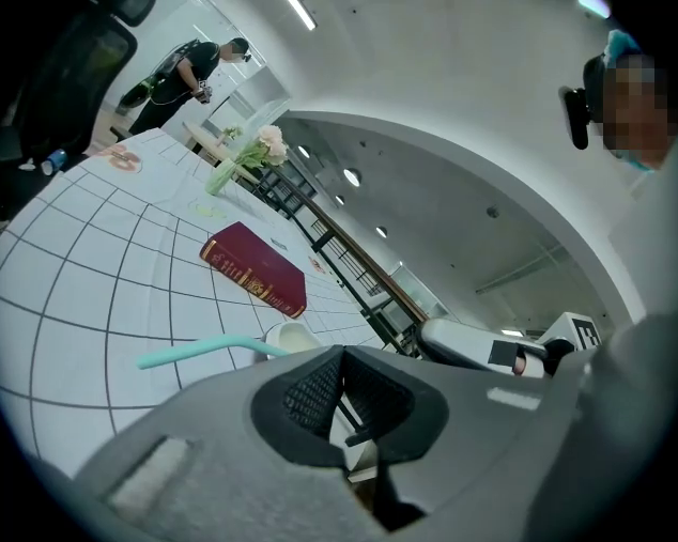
Q: Could you tell me how far apart pixel (259, 229) and the cup located at (293, 337) really are?
A: 47.7 centimeters
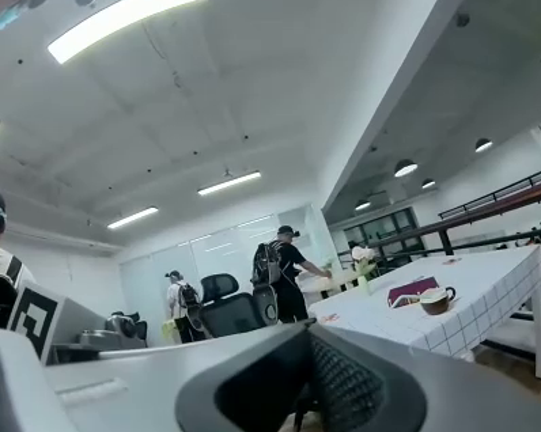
Q: Could you tell me how far apart pixel (325, 79) and the cup located at (437, 300) really are?
A: 291.4 centimeters
